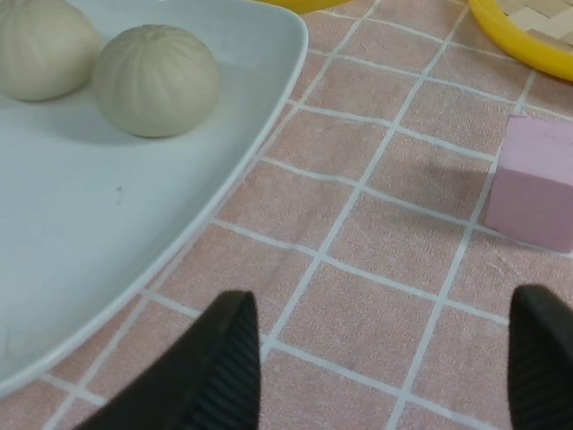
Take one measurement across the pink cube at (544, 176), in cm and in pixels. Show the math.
Physical size ≈ 4.8 cm
Endpoints: (529, 242), (558, 121)
Size in pixels = sqrt((558 - 529)^2 + (242 - 121)^2) = 124 px
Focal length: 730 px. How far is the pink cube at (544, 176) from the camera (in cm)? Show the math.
Distance = focal length * physical size / size in pixels = 730 * 4.8 / 124 = 28.3 cm
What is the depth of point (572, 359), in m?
0.090
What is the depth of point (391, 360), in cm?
24.6
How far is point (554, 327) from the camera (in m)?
0.098
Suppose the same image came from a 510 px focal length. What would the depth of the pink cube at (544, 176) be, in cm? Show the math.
Distance = focal length * physical size / size in pixels = 510 * 4.8 / 124 = 19.7 cm
